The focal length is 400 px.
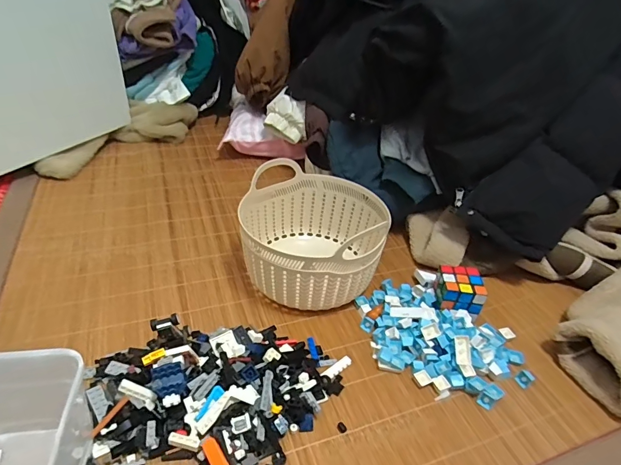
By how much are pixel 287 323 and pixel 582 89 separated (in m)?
0.62

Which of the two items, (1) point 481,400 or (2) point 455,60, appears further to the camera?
(2) point 455,60

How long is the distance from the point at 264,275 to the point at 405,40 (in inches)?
16.00

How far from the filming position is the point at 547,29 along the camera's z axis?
64.7cm

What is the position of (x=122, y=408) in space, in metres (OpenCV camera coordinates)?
(-0.205, 0.192, 0.433)

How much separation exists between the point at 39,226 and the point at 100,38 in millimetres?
473

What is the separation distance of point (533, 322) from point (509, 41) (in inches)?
16.61

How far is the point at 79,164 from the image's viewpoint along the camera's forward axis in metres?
0.86

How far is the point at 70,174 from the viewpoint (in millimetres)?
844

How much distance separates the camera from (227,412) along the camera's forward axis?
1.462 feet

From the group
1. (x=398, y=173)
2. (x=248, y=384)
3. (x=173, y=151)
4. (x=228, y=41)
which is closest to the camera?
(x=248, y=384)

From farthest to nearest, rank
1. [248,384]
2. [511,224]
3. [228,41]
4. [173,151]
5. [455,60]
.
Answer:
[228,41]
[173,151]
[511,224]
[455,60]
[248,384]

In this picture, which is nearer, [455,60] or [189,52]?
[455,60]

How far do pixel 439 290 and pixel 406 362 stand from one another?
0.15 m

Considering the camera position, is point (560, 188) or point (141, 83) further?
point (141, 83)

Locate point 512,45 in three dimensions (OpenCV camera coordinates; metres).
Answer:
(0.291, -0.269, 0.572)

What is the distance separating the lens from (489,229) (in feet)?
2.17

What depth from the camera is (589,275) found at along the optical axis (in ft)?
2.27

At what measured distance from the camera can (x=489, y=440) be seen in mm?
464

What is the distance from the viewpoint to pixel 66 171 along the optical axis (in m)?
0.84

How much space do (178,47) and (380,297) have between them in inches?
32.35

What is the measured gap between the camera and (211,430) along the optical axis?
1.421ft

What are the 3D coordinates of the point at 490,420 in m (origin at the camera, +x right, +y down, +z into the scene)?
(0.218, 0.229, 0.484)
